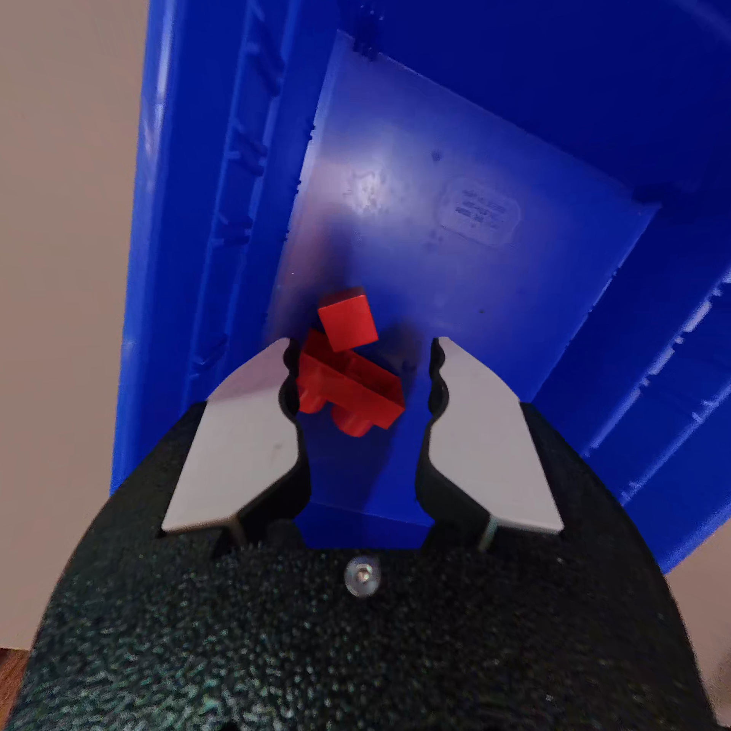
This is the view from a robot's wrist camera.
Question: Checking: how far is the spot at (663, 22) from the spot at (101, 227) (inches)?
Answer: 8.8 inches

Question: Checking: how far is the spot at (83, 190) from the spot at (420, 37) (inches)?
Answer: 6.4 inches

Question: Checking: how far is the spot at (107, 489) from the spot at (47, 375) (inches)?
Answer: 3.5 inches

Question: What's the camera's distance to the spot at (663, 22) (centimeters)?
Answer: 8.2 centimeters

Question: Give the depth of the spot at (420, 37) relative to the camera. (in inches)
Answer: 4.6 inches

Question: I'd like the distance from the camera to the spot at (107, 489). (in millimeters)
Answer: 217 millimeters

